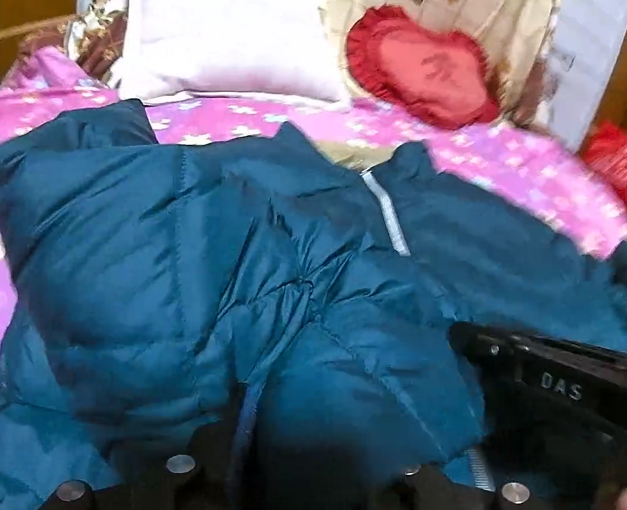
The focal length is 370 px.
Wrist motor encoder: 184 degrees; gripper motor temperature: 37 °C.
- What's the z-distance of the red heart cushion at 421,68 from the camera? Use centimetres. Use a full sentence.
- Looking through the camera, the red heart cushion at 421,68 is about 80.7 centimeters away.
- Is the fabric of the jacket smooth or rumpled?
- The fabric of the jacket is rumpled.
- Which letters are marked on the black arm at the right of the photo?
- The letters "DAS" are marked on the black arm.
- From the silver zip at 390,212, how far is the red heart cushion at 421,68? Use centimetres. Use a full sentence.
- The segment joining the silver zip at 390,212 and the red heart cushion at 421,68 has a length of 67.9 centimeters.
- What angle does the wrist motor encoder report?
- 184 degrees.
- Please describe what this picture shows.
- A dark teal padded jacket lies on a bed with a pink flowered cover, with a pale pillow and a red frilled heart cushion behind it and black gripper parts in the foreground.
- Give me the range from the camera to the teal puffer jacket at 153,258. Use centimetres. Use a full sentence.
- The teal puffer jacket at 153,258 appears at a camera distance of 13.8 centimeters.
